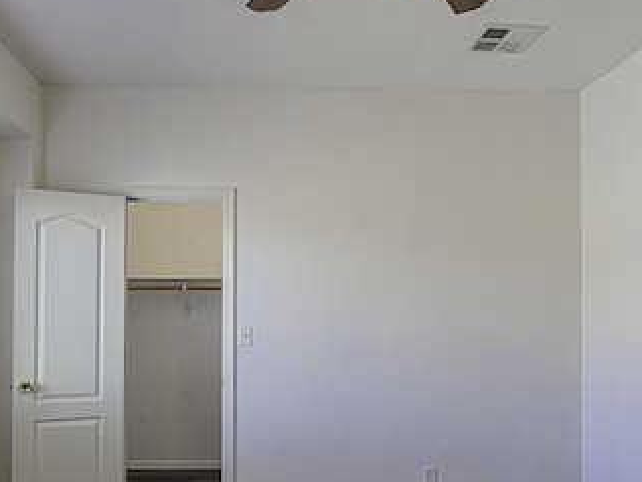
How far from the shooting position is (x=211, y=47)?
3.23m

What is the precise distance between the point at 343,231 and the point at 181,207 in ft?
6.51

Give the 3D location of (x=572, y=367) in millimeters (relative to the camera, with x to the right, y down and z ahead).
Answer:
(1527, 785, 3816)

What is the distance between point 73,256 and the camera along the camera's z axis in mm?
3443

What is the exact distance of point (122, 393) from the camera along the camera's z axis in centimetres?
346

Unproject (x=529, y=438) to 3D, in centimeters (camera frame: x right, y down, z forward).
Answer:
(126, 121, 373)

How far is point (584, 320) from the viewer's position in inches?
151

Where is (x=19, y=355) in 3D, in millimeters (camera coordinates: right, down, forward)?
(-1679, 638, 3300)

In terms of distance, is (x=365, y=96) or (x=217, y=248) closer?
(x=365, y=96)

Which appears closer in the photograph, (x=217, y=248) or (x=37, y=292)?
(x=37, y=292)

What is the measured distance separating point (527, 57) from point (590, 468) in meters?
2.39

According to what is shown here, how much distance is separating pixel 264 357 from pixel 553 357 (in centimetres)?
176

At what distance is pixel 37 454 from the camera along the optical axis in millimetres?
3266

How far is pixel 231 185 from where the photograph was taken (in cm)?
373

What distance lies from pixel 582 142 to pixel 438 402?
71.6 inches

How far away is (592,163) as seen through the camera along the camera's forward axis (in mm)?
3859

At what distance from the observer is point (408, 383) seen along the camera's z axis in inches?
145

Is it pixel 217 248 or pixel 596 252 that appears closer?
pixel 596 252

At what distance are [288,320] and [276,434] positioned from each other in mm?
682

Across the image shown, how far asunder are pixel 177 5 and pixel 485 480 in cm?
309

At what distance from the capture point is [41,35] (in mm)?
3066
